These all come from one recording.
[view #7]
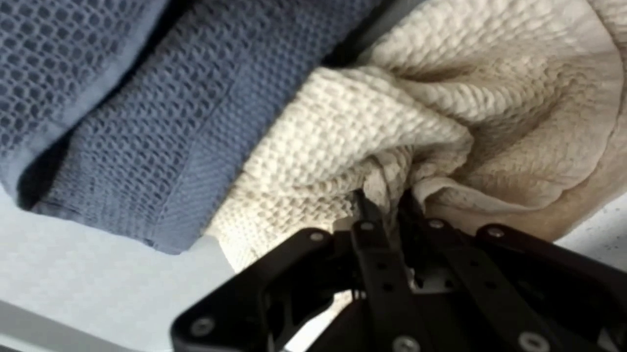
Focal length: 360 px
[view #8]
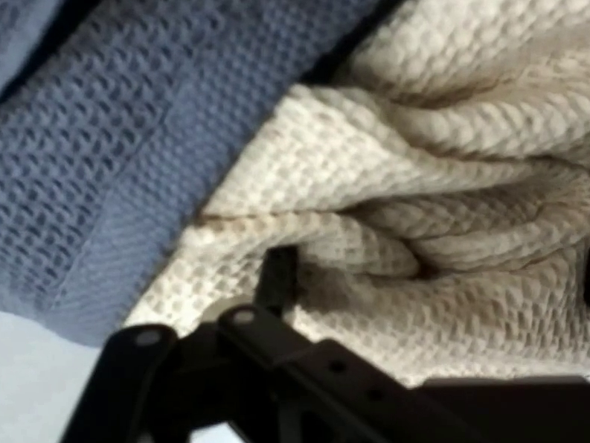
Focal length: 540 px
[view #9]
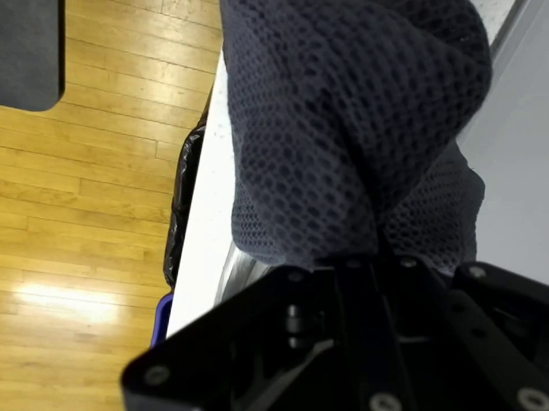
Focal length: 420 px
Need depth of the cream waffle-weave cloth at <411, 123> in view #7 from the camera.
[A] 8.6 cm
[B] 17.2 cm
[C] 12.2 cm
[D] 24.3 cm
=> [C] 12.2 cm
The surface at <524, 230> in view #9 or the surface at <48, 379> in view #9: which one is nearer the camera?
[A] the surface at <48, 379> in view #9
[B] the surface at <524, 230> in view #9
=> [B] the surface at <524, 230> in view #9
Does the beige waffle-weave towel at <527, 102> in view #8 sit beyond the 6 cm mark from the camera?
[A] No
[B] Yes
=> [B] Yes
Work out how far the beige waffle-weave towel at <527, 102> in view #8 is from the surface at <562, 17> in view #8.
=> 1.9 cm.
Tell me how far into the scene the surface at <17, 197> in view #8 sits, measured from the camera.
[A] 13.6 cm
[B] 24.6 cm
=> [A] 13.6 cm
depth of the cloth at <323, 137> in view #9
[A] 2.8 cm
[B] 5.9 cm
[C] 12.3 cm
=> [C] 12.3 cm
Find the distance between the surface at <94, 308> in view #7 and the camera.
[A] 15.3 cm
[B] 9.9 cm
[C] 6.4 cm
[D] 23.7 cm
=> [D] 23.7 cm
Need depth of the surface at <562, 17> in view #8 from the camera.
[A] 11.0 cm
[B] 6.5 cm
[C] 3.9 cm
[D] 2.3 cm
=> [A] 11.0 cm
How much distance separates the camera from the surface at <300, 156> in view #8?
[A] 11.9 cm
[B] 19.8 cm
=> [A] 11.9 cm
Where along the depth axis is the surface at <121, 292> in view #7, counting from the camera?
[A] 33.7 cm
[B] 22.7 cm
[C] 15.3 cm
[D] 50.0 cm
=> [B] 22.7 cm
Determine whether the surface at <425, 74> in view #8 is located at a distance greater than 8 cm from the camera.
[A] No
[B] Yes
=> [B] Yes
